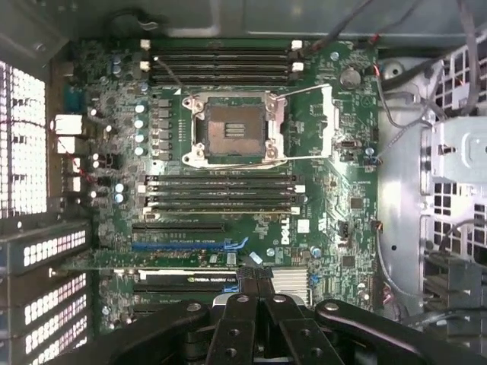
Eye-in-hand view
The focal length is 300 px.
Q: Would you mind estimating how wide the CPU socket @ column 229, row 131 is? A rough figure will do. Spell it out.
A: Nine centimetres
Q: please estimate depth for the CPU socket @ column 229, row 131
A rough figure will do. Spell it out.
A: Twenty-nine centimetres
